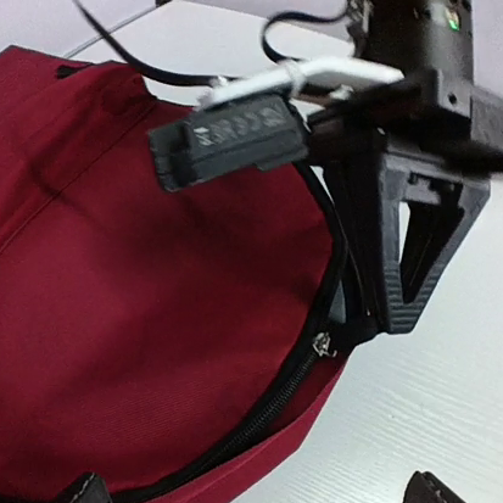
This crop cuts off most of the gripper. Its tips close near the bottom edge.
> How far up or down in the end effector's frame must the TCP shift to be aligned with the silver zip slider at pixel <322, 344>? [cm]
2.4 cm down
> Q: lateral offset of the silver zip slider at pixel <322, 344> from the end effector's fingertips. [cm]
2.9 cm right
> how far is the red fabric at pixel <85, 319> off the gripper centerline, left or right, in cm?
9.3 cm left
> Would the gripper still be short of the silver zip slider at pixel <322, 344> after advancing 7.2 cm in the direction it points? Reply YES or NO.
YES
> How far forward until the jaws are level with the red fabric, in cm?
11.4 cm
